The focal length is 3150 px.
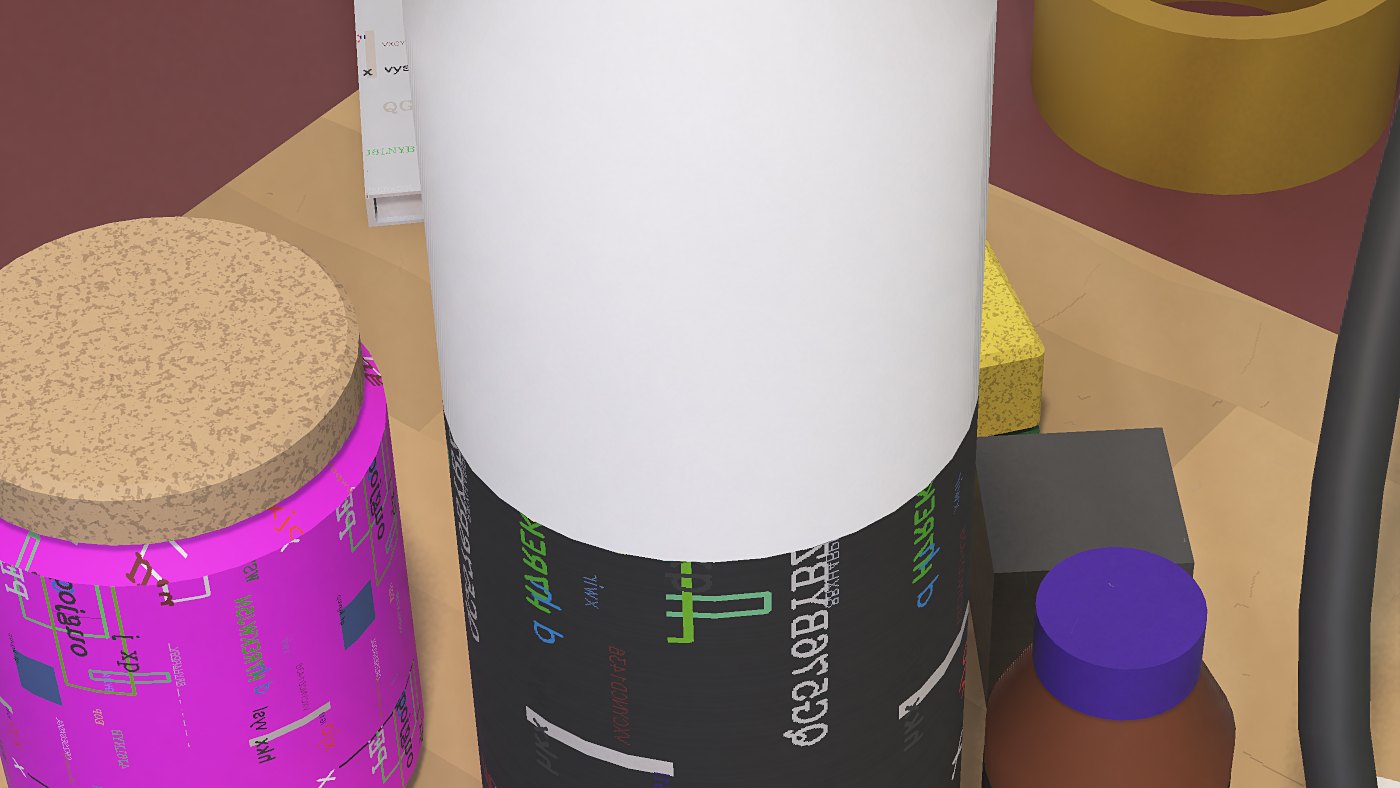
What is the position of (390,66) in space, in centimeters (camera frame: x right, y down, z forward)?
(-8.1, -8.6, 82.9)

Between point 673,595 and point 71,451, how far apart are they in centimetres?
13.5

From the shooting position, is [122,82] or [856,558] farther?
[122,82]

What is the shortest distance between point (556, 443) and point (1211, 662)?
24.5cm

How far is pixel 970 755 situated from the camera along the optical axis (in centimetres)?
65.9

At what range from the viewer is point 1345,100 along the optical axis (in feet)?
2.588

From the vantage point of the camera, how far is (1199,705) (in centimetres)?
55.9

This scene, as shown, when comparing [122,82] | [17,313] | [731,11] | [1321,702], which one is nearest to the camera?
[731,11]

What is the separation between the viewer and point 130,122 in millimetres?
832

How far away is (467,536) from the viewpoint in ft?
1.696

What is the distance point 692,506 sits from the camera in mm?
476

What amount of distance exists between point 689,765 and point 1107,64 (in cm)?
32.4

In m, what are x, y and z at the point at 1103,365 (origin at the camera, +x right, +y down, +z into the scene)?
(0.096, -0.007, 0.749)

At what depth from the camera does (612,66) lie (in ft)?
1.413

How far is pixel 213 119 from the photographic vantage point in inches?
32.74

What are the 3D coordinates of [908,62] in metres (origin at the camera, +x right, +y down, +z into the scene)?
(0.029, -0.046, 0.440)

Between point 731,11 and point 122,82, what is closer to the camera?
point 731,11

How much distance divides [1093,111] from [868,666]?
32.0cm

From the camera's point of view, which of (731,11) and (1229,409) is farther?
(1229,409)

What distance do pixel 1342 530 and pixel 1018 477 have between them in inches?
4.79

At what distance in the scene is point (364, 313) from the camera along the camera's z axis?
0.770m

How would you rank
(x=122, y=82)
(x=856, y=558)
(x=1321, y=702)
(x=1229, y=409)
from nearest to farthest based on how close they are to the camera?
(x=856, y=558) < (x=1321, y=702) < (x=1229, y=409) < (x=122, y=82)

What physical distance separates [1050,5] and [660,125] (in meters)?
0.385
